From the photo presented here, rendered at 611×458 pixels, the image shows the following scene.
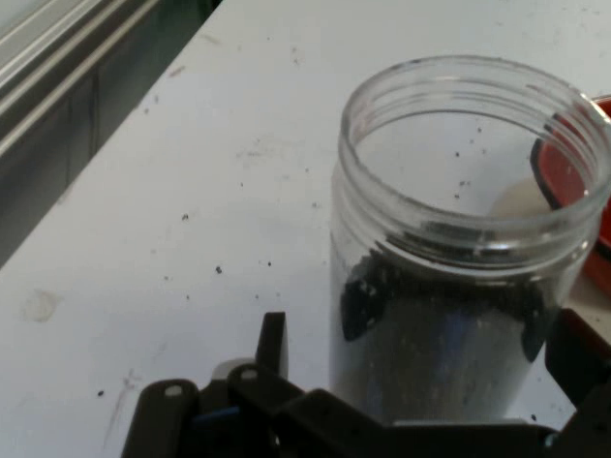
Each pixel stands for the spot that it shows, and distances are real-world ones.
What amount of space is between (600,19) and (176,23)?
622 mm

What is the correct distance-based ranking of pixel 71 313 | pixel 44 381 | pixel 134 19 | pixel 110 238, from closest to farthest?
1. pixel 44 381
2. pixel 71 313
3. pixel 110 238
4. pixel 134 19

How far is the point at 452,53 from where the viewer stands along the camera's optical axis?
499 mm

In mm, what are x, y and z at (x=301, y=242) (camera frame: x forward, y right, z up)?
(357, -2, -8)

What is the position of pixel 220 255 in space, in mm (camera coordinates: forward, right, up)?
(351, -51, -16)

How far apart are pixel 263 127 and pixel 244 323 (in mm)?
175

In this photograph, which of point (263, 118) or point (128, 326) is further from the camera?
point (263, 118)

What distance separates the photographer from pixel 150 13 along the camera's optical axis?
0.70m

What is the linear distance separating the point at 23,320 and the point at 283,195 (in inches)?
6.65

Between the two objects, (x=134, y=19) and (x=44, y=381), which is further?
(x=134, y=19)

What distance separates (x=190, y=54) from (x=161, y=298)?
259 millimetres

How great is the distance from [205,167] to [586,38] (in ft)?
1.16

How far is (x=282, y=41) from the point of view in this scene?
51.9 cm

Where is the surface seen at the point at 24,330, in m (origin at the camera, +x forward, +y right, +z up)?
(0.317, -0.150, -0.055)

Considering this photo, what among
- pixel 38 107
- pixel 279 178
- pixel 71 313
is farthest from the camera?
pixel 38 107

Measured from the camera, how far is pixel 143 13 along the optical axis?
0.68 metres

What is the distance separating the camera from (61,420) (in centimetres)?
28.1

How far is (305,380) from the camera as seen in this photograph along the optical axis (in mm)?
293

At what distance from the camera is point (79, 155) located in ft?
2.49

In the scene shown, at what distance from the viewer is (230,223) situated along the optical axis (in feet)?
1.21

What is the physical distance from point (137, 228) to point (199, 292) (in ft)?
0.22

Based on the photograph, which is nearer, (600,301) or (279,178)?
(600,301)

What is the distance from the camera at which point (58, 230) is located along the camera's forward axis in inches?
14.44
